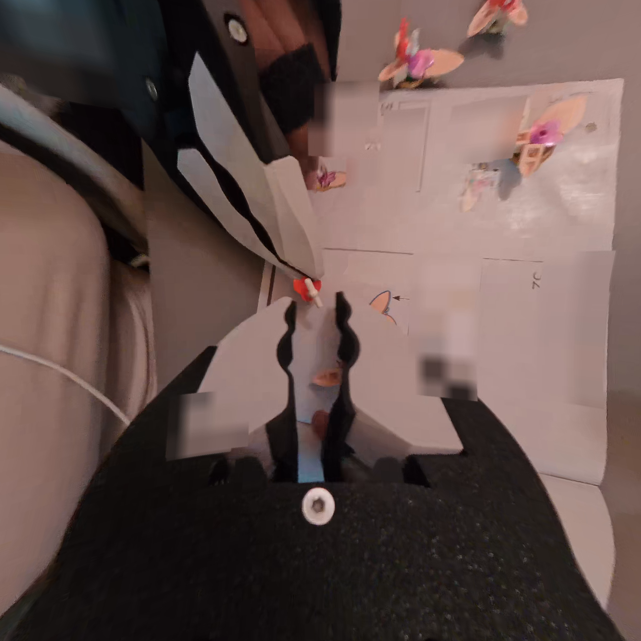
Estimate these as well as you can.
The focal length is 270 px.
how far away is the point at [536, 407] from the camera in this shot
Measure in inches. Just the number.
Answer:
5.1
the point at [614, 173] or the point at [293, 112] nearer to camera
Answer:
point at [293, 112]
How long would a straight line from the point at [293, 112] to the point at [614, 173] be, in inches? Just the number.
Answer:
6.3
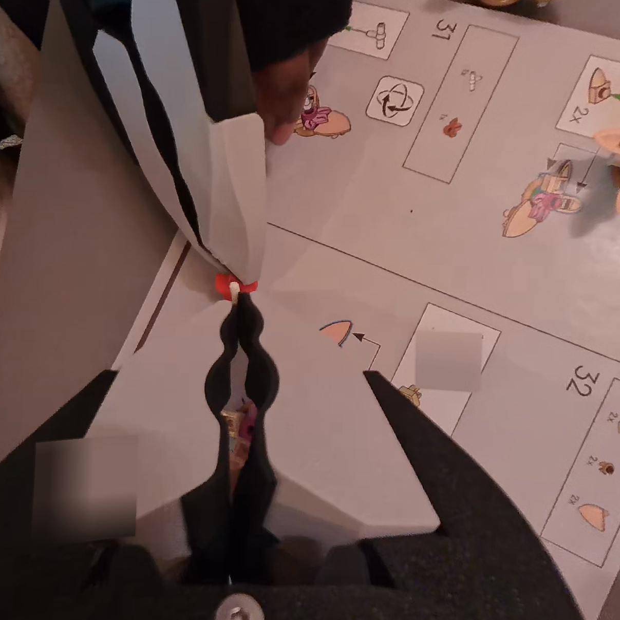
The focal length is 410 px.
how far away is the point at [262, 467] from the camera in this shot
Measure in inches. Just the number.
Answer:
2.8
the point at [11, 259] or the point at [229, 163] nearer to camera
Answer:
point at [229, 163]
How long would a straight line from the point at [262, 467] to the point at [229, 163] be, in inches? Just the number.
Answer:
3.2
